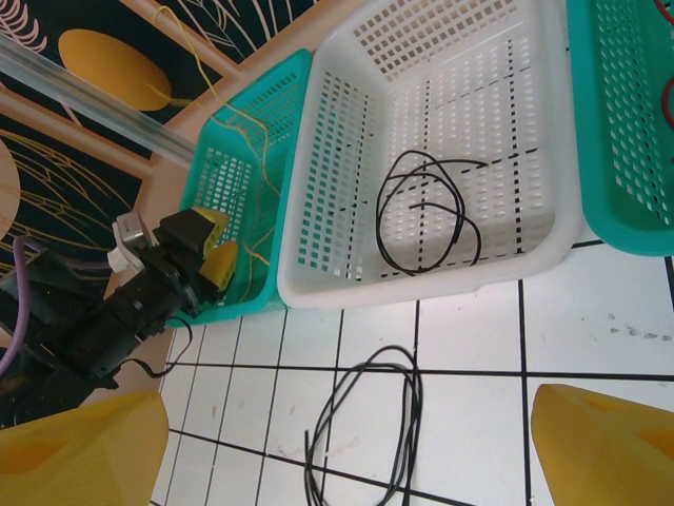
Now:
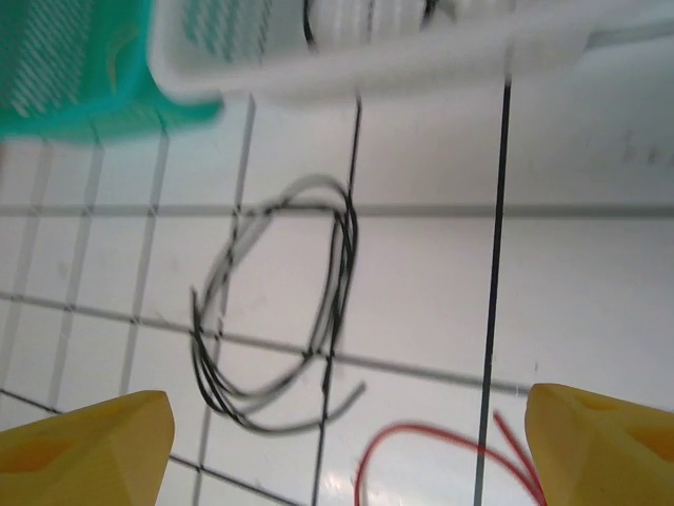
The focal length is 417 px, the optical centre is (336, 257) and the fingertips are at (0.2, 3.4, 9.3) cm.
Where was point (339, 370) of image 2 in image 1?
[414, 499]
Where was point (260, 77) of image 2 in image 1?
[349, 296]
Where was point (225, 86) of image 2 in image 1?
[323, 304]
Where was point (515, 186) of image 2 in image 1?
[533, 352]
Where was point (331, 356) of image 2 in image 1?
[407, 489]
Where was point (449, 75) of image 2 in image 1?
[476, 285]
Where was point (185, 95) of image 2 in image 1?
[300, 307]
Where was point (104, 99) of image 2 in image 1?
[249, 303]
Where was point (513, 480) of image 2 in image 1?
out of view
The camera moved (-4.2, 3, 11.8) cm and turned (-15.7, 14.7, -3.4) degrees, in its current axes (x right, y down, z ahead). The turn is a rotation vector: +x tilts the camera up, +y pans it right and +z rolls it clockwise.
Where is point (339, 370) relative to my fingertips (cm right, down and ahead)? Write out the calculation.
Match in image 1: (414, 499)
Lens distortion: small
Corrected for the turn = (414, 499) rotated by (15.7, -14.7, 3.4) degrees = (293, 363)
Disparity in x = 293 − 339 = -46 px
Pixels from centre = 293 − 336 = -43 px
Depth = (focal length × move right − pixels from centre × move ahead) ÷ disparity = (417 × (-4.2) − (-43) × 11.8) ÷ (-46) = (-1751.4 − (-507.4)) ÷ (-46) = -1244 ÷ (-46) = 27.0 cm
Right of the camera = (x − centre x) × depth ÷ focal length = (339 − 336) × 27.0 ÷ 417 = 0.2 cm
Down from the camera = (y − centre y) × depth ÷ focal length = (370 − 257) × 27.0 ÷ 417 = 7.3 cm
From the fingertips = (right, down, depth) − fingertips = (0.2, 7.3, 27.0) − (0.2, 3.4, 9.3) = (0.0, 3.9, 17.7) cm
Would closing now pinch that exact spot? no
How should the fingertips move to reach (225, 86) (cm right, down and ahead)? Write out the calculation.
Match in image 1: (323, 304)
Lens distortion: small
Corrected for the turn = (323, 304) rotated by (15.7, -14.7, 3.4) degrees = (212, 184)
Disparity in y = 184 − 86 = 98 px
Pixels from centre = 184 − 257 = -73 px
Depth = (focal length × move down − pixels from centre × move ahead) ÷ disparity = (417 × 3 − (-73) × 11.8) ÷ 98 = (1251 − (-861.4)) ÷ 98 = 2112.4 ÷ 98 = 21.6 cm
Right of the camera = (x − centre x) × depth ÷ focal length = (225 − 336) × 21.6 ÷ 417 = -5.7 cm
Down from the camera = (y − centre y) × depth ÷ focal length = (86 − 257) × 21.6 ÷ 417 = -8.9 cm
From the fingertips = (right, down, depth) − fingertips = (-5.7, -8.9, 21.6) − (0.2, 3.4, 9.3) = (-5.9, -12.3, 12.3) cm
Would closing now pinch that exact spot? no
